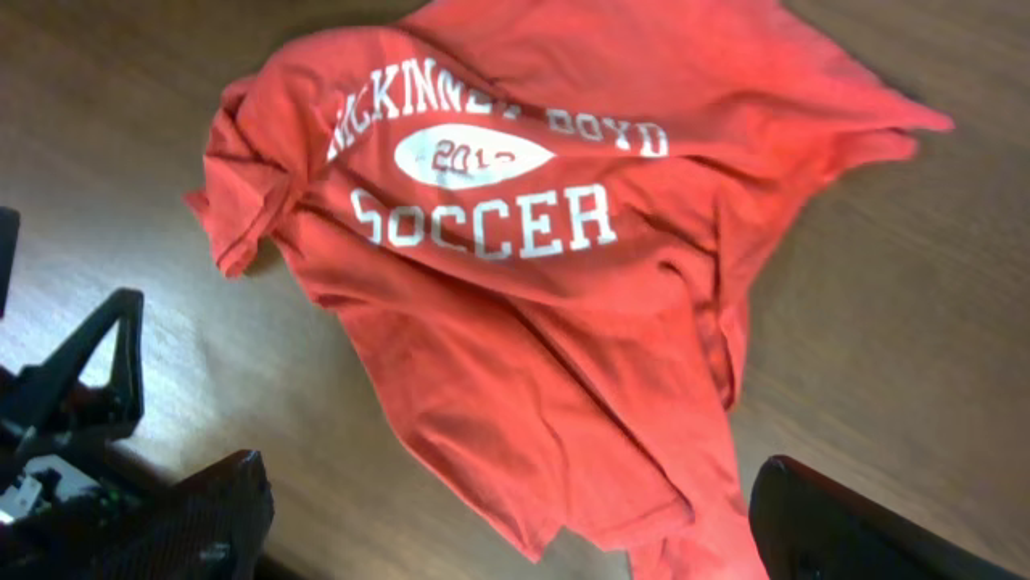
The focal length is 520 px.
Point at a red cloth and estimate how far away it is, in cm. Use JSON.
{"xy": [523, 169], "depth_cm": 43.7}
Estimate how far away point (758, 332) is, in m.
0.413
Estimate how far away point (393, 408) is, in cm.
44.3
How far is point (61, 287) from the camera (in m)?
0.483
